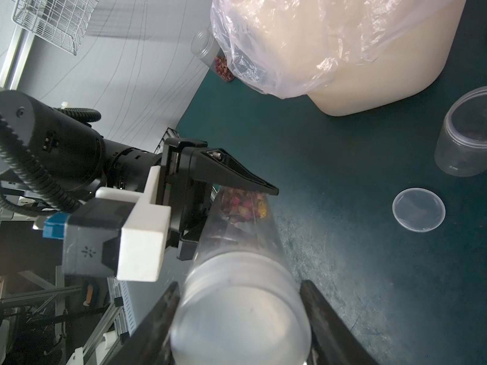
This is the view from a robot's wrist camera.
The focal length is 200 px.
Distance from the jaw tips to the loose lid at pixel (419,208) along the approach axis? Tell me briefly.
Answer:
Around 0.173 m forward.
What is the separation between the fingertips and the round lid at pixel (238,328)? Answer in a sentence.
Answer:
The round lid at pixel (238,328) is 0.026 m away.
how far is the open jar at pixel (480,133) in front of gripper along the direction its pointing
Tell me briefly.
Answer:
Estimated 0.133 m.
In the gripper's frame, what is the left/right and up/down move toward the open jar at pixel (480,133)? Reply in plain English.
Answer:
Needs 0.232 m right and 0.035 m up to point at the open jar at pixel (480,133).
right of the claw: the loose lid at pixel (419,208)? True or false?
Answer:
True.
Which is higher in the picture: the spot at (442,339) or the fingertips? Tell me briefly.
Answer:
The fingertips are higher in the picture.
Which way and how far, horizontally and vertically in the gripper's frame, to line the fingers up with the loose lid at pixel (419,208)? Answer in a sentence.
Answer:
In the end effector's frame, pointing the fingers straight at the loose lid at pixel (419,208) calls for a shift of 0.247 m right and 0.074 m down.
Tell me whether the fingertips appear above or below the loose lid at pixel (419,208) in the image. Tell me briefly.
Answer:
In the image, the fingertips are below the loose lid at pixel (419,208).
